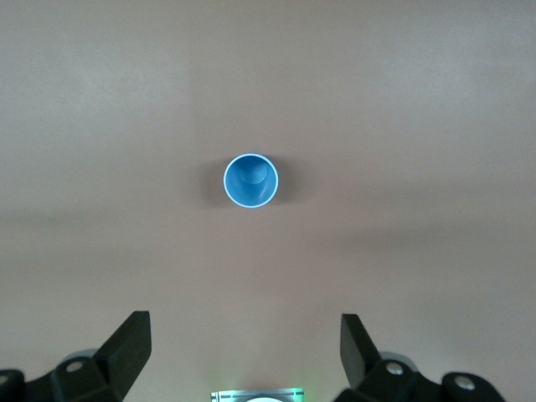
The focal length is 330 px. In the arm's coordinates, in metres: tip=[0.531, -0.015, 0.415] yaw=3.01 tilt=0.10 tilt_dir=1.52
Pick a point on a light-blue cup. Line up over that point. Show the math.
Light-blue cup: pixel (249, 176)
Where the gripper would land: (259, 186)
Offset right in the picture ≈ -0.016 m
Offset up in the picture ≈ 0.015 m
Picture right, in the arm's axes = (cos(yaw), sin(yaw)) = (cos(3.01), sin(3.01)) = (-0.991, 0.131)
Picture up, in the arm's axes = (-sin(yaw), cos(yaw)) = (-0.131, -0.991)
Move = offset right × picture right + offset up × picture up = -0.016 × (-0.991, 0.131) + 0.015 × (-0.131, -0.991) = (0.014, -0.017) m
Target = tip + move = (0.531, -0.015) + (0.014, -0.017) = (0.545, -0.032) m
Length of the move = √(0.014² + (-0.017)²) = 0.022 m
Lined up to begin with (within 0.02 m)? 0.022 ≥ 0.02, so no
